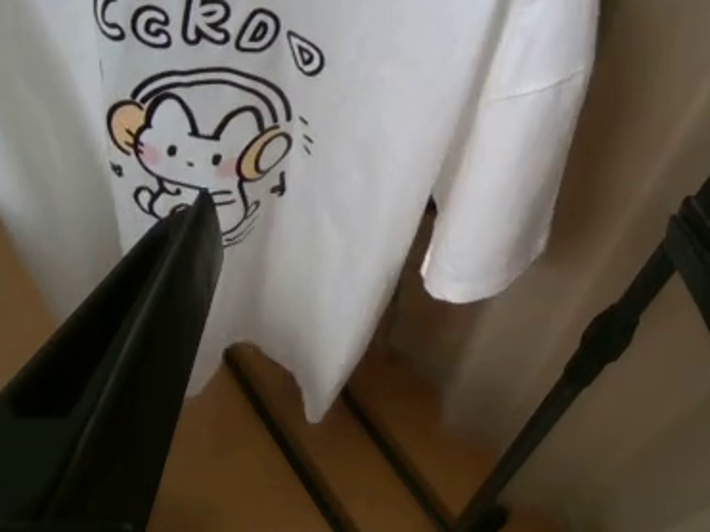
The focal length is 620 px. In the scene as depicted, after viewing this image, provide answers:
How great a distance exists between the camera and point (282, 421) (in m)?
1.226

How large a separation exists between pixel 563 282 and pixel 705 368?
21.2 centimetres

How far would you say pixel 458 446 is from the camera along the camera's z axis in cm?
122.3

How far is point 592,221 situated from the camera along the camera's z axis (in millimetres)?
756

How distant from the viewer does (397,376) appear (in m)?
1.304

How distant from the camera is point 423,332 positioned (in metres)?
1.234

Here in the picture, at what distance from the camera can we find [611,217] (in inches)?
28.79

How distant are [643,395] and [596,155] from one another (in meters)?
0.368

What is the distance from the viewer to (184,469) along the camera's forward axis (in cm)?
115.5

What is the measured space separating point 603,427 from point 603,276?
0.987 feet

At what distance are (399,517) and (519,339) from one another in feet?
1.344

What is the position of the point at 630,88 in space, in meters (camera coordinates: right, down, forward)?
(0.289, -0.185, 0.615)

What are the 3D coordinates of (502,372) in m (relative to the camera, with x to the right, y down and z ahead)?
(0.268, 0.191, 1.099)

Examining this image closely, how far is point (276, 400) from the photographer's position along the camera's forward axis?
4.097ft

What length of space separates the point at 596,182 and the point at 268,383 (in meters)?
0.791

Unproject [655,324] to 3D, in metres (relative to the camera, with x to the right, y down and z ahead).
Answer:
(0.384, 0.074, 0.757)

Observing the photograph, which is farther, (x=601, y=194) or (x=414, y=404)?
(x=414, y=404)

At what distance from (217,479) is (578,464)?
2.145 ft

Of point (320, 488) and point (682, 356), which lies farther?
point (320, 488)

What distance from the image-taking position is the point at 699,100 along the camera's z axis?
1.850ft
